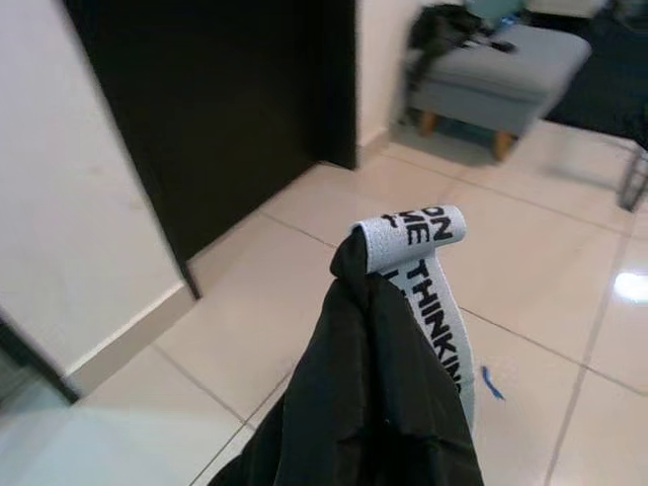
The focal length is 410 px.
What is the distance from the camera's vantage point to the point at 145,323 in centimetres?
102.3

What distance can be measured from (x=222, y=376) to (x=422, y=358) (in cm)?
98.2

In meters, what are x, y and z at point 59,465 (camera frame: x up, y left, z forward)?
(-0.455, 0.552, 0.835)

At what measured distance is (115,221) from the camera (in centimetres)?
86.8

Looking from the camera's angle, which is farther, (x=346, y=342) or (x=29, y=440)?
(x=29, y=440)

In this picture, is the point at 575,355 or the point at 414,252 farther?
the point at 575,355

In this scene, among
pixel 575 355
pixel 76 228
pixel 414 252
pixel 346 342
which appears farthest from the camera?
pixel 575 355

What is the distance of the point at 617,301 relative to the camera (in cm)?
107.1

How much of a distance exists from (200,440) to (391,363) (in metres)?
0.930

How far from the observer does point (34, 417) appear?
911mm

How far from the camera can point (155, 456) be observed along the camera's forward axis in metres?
0.842

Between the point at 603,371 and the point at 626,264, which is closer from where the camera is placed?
the point at 603,371

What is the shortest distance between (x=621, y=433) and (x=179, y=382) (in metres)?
0.961

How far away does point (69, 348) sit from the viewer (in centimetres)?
89.2

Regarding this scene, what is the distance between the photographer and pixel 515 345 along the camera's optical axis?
39.10 inches

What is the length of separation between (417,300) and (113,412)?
3.320ft

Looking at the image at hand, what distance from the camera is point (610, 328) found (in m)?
1.015

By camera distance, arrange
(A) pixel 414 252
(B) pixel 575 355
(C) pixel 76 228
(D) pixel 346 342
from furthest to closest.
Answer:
1. (B) pixel 575 355
2. (C) pixel 76 228
3. (A) pixel 414 252
4. (D) pixel 346 342

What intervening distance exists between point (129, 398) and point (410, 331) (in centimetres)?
104.1

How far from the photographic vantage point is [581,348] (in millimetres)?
977

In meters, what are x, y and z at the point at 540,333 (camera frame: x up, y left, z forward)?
(-0.225, -0.523, 1.013)

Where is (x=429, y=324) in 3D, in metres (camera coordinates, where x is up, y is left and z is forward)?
(-0.025, -0.031, 0.125)

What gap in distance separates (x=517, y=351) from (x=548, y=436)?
0.648 feet
